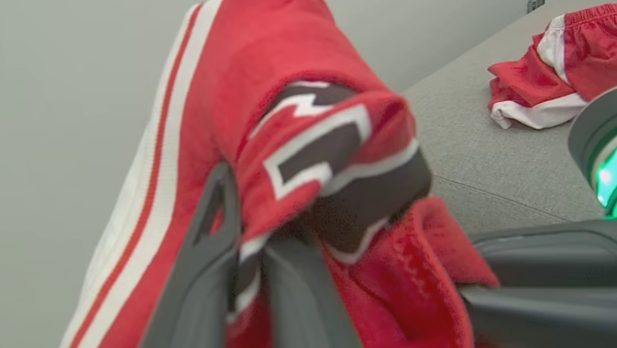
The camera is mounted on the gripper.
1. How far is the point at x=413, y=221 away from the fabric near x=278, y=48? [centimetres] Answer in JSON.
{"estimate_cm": 4.6}
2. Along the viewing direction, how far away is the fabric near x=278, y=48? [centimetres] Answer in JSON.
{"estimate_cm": 9.8}
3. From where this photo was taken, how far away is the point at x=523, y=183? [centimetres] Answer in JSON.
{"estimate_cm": 47.9}
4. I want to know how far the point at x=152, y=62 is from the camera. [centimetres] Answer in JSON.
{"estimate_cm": 65.3}
